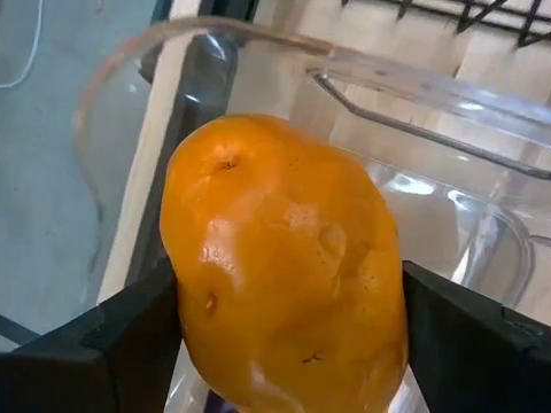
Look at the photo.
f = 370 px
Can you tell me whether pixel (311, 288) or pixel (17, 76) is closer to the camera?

Pixel (311, 288), it seems.

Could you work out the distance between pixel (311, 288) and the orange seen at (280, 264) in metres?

0.009 m or so.

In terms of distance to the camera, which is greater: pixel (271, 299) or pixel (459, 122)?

Pixel (459, 122) is the farther one.

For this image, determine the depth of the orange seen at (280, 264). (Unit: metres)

It's roughly 0.082 m from the lens.

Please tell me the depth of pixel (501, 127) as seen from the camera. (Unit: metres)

The depth is 0.166 m.

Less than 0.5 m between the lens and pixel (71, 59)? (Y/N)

N

